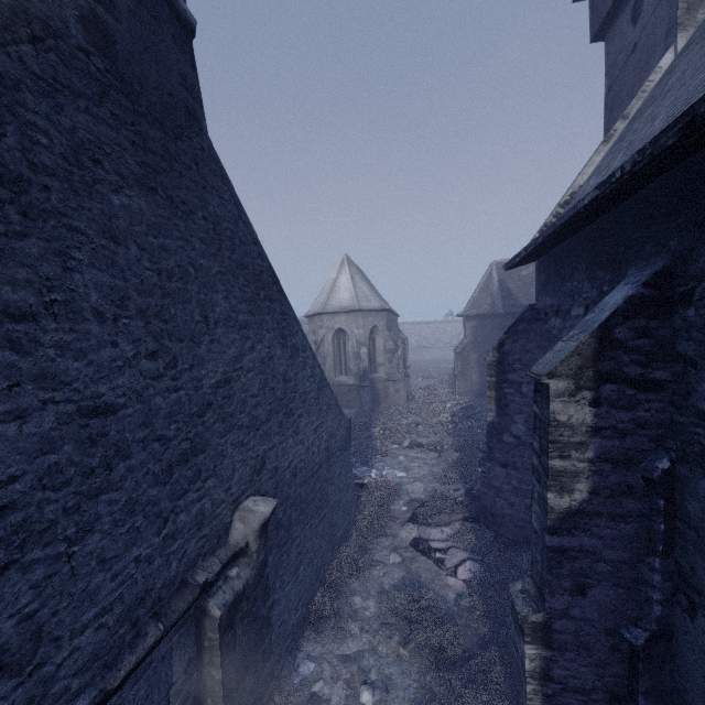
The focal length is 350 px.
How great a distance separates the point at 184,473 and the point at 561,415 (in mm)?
4308

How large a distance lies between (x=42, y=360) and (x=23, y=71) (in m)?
2.03

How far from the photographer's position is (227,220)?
195 inches

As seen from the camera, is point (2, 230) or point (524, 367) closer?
point (2, 230)

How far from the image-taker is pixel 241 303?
520 centimetres

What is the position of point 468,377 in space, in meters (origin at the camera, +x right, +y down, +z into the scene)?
(10.04, 2.14, 30.45)

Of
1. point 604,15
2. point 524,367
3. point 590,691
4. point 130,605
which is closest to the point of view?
point 130,605

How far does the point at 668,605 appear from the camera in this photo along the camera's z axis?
3.78 metres

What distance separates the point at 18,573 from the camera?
2.30m

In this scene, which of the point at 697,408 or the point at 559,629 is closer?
the point at 697,408

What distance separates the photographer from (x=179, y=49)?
4.16 meters

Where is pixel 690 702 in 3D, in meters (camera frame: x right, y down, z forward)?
(3.43, 3.55, 3.58)

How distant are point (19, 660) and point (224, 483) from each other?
243 cm

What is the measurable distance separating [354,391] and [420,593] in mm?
18086

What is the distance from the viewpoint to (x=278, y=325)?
6.27m

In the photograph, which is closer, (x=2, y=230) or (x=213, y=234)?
(x=2, y=230)

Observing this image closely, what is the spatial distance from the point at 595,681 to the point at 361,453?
40.0ft

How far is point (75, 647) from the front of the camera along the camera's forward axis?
8.75 feet

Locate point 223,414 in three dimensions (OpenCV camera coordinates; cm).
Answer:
(-172, 83, 469)

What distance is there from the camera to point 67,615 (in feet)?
8.57

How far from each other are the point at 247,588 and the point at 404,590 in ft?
13.0

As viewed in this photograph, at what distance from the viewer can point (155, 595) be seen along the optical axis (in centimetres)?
351

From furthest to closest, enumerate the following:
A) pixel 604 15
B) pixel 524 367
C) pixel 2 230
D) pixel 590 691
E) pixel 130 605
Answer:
pixel 604 15, pixel 524 367, pixel 590 691, pixel 130 605, pixel 2 230
